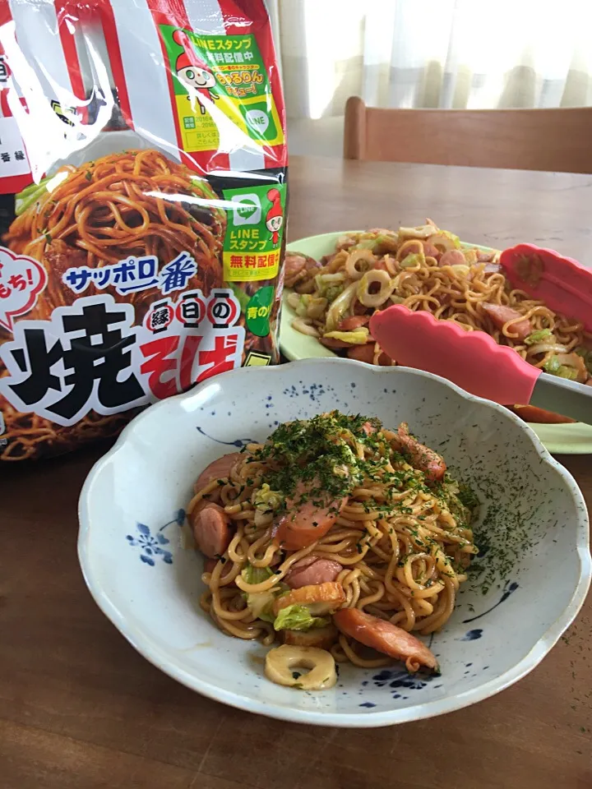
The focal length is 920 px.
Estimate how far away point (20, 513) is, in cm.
42.7
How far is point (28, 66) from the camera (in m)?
0.380
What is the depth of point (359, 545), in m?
0.397
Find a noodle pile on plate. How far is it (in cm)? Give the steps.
Pixel: (333, 537)
Endpoints: (195, 534), (474, 544)
Span in pixels = √((474 - 195)² + (544 - 534)²) = 279 px
Actual span ≈ 12.0 cm
Depth = focal length · actual span / span in pixels = 920 · 12.0 / 279 = 39.6 cm
